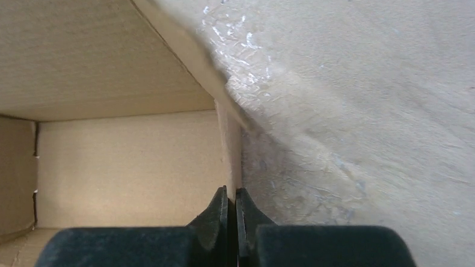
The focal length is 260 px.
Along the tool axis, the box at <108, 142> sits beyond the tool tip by 3 inches.
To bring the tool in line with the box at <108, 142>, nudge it left.
